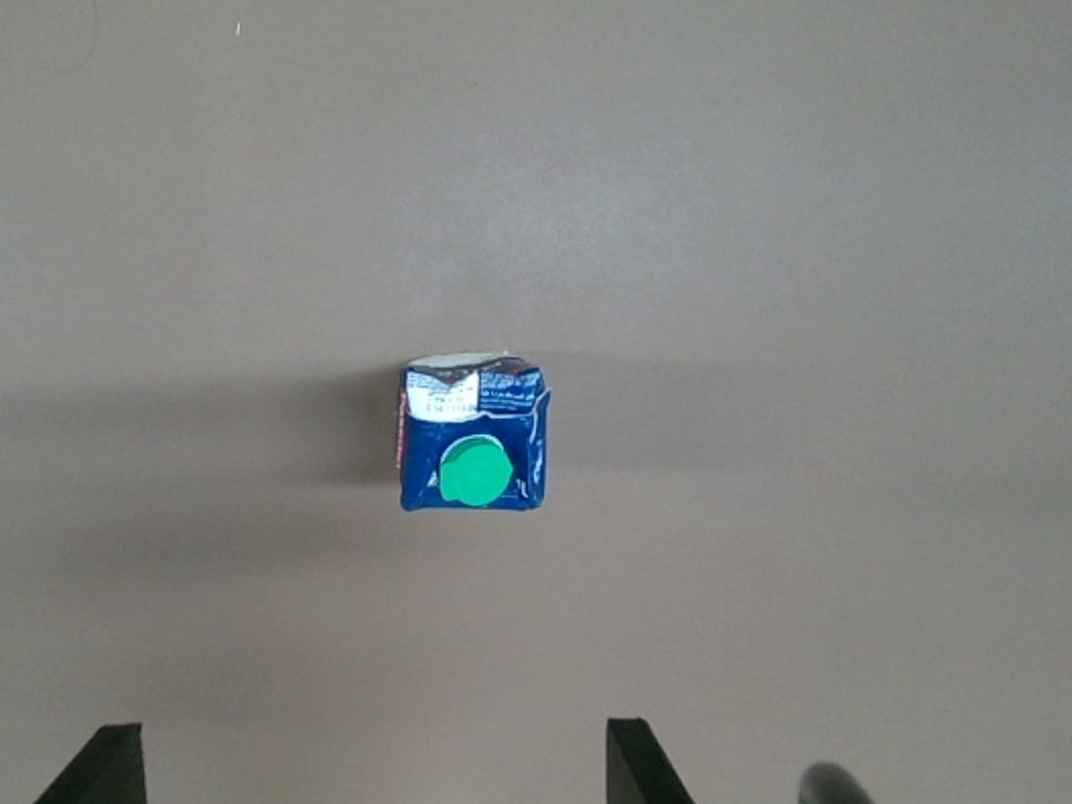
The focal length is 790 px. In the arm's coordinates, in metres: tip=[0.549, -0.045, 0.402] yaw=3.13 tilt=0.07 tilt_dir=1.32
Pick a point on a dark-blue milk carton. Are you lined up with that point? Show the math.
Dark-blue milk carton: pixel (474, 409)
Going straight down, the gripper lands at: (407, 491)
Gap right in the image ≈ 0.032 m
Gap up in the image ≈ 0.040 m
Image right, in the arm's axes = (cos(yaw), sin(yaw)) = (cos(3.13), sin(3.13)) = (-1.000, 0.012)
Image up, in the arm's axes = (-sin(yaw), cos(yaw)) = (-0.012, -1.000)
Move = gap right × image right + gap up × image up = 0.032 × (-1.000, 0.012) + 0.040 × (-0.012, -1.000) = (-0.032, -0.040) m
New position = tip + move = (0.549, -0.045) + (-0.032, -0.040) = (0.517, -0.085) m
Length of the move = √((-0.032)² + (-0.040)²) = 0.051 m
Lined up (within 0.02 m)? 0.051 ≥ 0.02, so no
